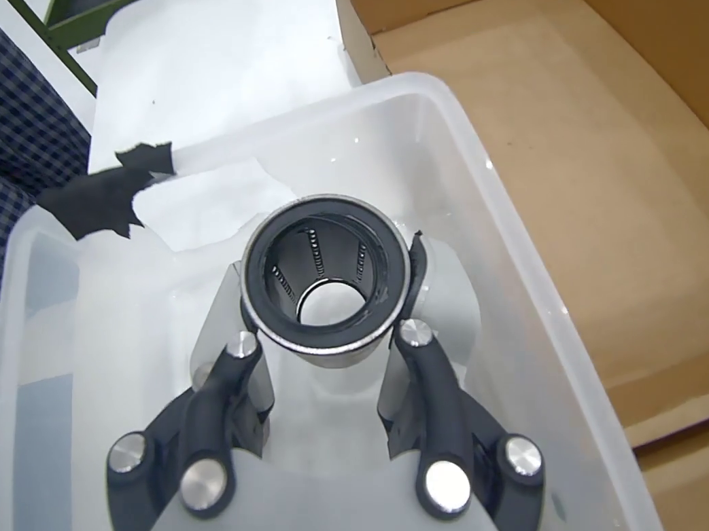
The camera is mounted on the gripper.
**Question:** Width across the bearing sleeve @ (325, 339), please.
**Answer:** 2.1 inches

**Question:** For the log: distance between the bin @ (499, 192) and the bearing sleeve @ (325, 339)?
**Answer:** 2.8 inches

